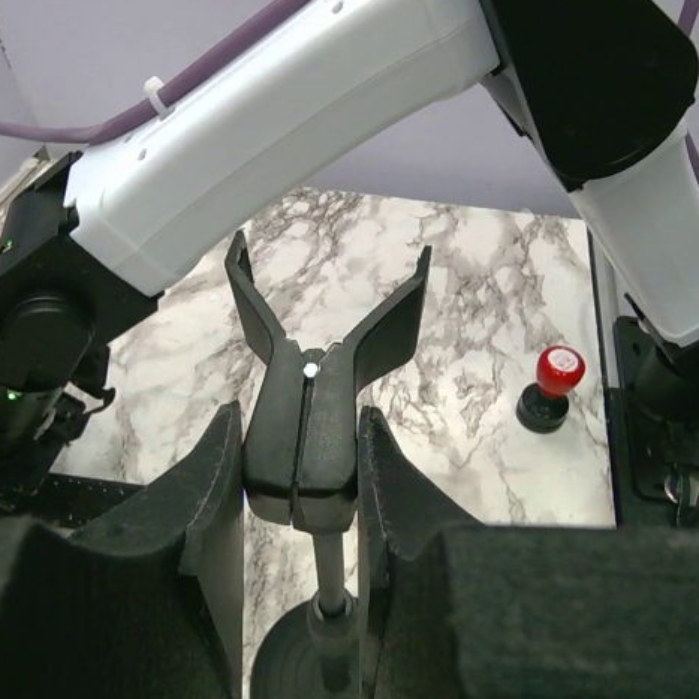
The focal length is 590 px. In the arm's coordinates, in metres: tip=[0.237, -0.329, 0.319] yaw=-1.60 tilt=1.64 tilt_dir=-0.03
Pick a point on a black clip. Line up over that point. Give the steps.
Black clip: pixel (301, 436)
Going straight down, the gripper lands at: (307, 421)
Gap right in the picture ≈ -0.001 m
Gap up in the picture ≈ -0.013 m
Picture right, in the arm's axes = (cos(yaw), sin(yaw)) = (cos(-1.60), sin(-1.60)) = (-0.029, -1.000)
Picture up, in the arm's axes = (-sin(yaw), cos(yaw)) = (1.000, -0.029)
Move = gap right × picture right + gap up × picture up = -0.001 × (-0.029, -1.000) + (-0.013) × (1.000, -0.029) = (-0.013, 0.001) m
New position = tip + move = (0.237, -0.329) + (-0.013, 0.001) = (0.224, -0.328) m
Distance to move = √((-0.013)² + 0.001²) = 0.013 m
Lined up before moving (within 0.02 m)? 0.013 < 0.02, so yes
